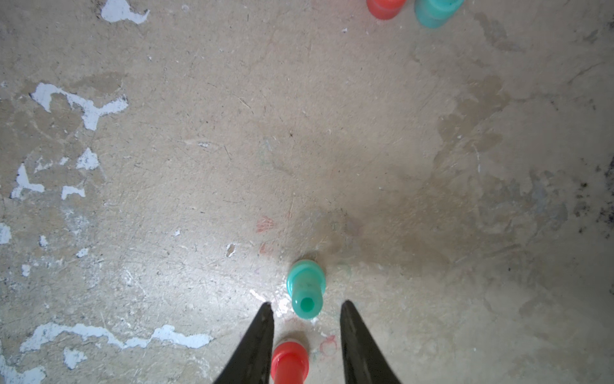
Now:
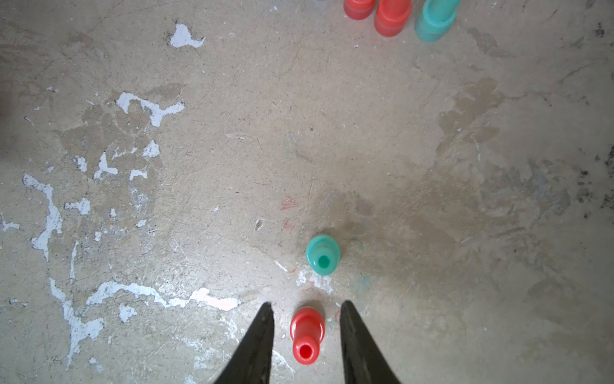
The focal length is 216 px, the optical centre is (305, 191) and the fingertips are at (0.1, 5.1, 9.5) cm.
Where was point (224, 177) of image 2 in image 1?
[185, 194]
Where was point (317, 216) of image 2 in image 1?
[299, 239]
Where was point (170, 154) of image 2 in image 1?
[113, 166]
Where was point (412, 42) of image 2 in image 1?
[411, 28]
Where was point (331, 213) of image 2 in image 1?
[315, 235]
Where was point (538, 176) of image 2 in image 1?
[537, 189]
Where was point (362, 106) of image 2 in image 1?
[351, 107]
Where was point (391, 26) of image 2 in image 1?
[387, 7]
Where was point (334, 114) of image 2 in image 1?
[318, 116]
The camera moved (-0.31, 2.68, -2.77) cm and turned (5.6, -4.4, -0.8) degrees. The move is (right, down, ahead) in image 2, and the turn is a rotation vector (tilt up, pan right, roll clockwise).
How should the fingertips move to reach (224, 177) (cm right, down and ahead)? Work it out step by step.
Same point in image 1: (185, 194)
Lens distortion: small
Corrected for the turn = (185, 194) rotated by (-5.6, 4.4, 0.8) degrees = (205, 213)
Disparity in y = 213 − 177 = 36 px
Pixels from centre = 213 − 191 = 22 px
Depth = (focal length × move down − pixels from centre × move ahead) ÷ disparity = (216 × 2.68 − 22 × (-2.77)) ÷ 36 = (578.88 − (-60.94)) ÷ 36 = 639.82 ÷ 36 = 17.8 cm
Right of the camera ≈ -6.7 cm
Down from the camera ≈ -1.0 cm
Offset = (right, down, depth) − fingertips = (-6.7, -1.0, 17.8) − (0.1, 5.1, 9.5) = (-6.8, -6.1, 8.3) cm
Between the fingers? no
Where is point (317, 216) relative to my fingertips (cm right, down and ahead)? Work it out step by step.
Same point in image 1: (299, 239)
Lens distortion: small
Corrected for the turn = (299, 239) rotated by (-5.6, 4.4, 0.8) degrees = (315, 262)
Disparity in y = 262 − 216 = 46 px
Pixels from centre = 262 − 191 = 71 px
Depth = (focal length × move down − pixels from centre × move ahead) ÷ disparity = (216 × 2.68 − 71 × (-2.77)) ÷ 46 = (578.88 − (-196.67)) ÷ 46 = 775.55 ÷ 46 = 16.9 cm
Right of the camera = (x − centre x) × depth ÷ focal length = (317 − 305) × 16.9 ÷ 216 = 0.9 cm
Down from the camera = (y − centre y) × depth ÷ focal length = (216 − 191) × 16.9 ÷ 216 = 2.0 cm
Offset = (right, down, depth) − fingertips = (0.9, 2.0, 16.9) − (0.1, 5.1, 9.5) = (0.8, -3.1, 7.4) cm
Between the fingers? no
